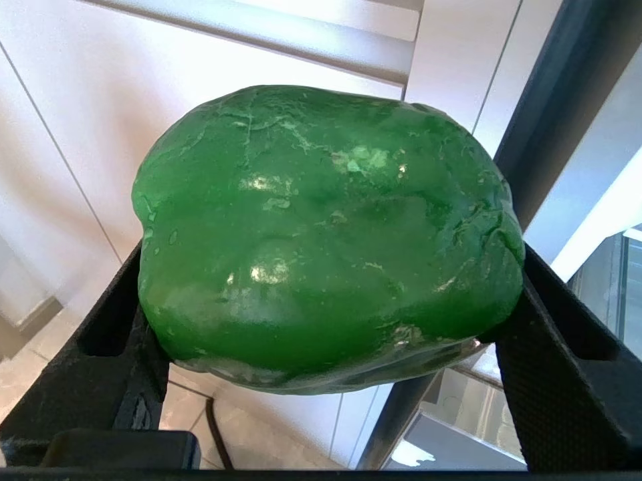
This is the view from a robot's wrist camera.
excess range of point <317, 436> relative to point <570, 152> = 75.2 cm
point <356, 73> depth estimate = 30.8 cm
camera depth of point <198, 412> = 117.7 cm
